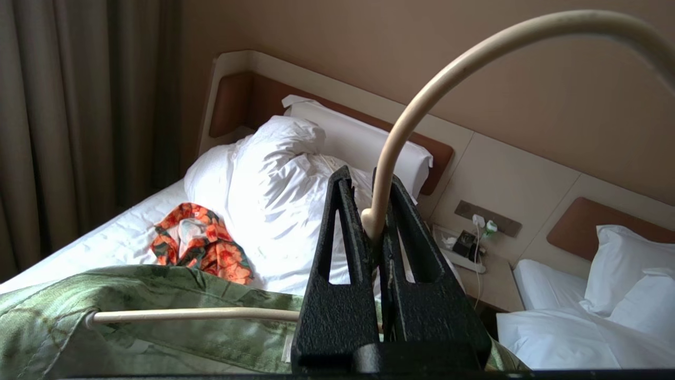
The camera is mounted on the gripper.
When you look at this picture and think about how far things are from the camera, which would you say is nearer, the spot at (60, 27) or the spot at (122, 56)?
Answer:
The spot at (60, 27).
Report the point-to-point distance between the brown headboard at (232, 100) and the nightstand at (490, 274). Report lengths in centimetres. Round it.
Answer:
159 cm.
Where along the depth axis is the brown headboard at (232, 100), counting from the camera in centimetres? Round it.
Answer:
165 cm.
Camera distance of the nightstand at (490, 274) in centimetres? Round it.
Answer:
179 cm.
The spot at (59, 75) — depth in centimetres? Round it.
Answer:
146 cm.
